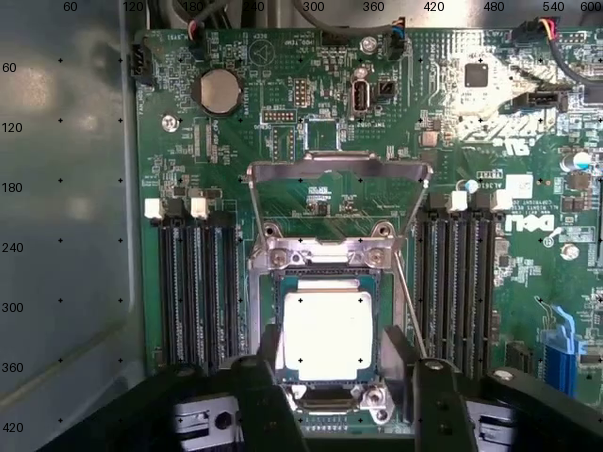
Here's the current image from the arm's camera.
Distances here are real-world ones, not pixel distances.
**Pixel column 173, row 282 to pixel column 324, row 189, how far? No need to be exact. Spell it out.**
nine centimetres

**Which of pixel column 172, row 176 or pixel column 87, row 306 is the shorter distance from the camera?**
pixel column 87, row 306

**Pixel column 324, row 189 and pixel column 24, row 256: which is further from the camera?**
pixel column 324, row 189

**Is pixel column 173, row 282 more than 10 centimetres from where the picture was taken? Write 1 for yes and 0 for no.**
1

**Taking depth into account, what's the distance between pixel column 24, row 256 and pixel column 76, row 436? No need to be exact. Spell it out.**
six centimetres

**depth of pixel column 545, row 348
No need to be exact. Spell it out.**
nineteen centimetres

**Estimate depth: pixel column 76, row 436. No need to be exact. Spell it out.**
eight centimetres

